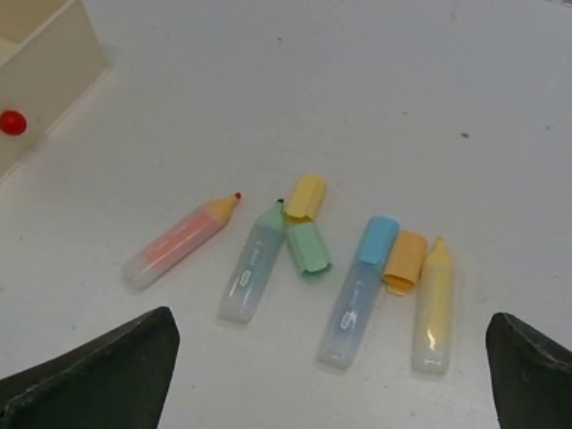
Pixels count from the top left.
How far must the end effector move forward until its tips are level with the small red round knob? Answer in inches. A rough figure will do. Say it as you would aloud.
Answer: eleven inches
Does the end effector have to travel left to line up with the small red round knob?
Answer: yep
